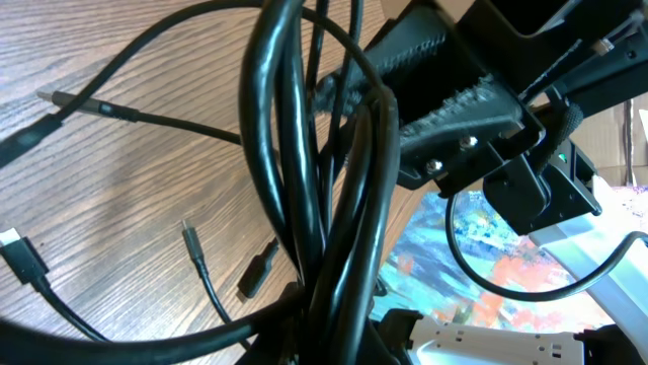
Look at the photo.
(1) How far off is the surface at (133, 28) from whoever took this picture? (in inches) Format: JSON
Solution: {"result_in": 13.7}
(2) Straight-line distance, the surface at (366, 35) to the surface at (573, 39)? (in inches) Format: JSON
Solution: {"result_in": 25.3}
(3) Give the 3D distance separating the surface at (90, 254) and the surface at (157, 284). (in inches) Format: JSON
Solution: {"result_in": 2.9}
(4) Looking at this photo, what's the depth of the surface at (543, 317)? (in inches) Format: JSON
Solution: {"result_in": 39.4}
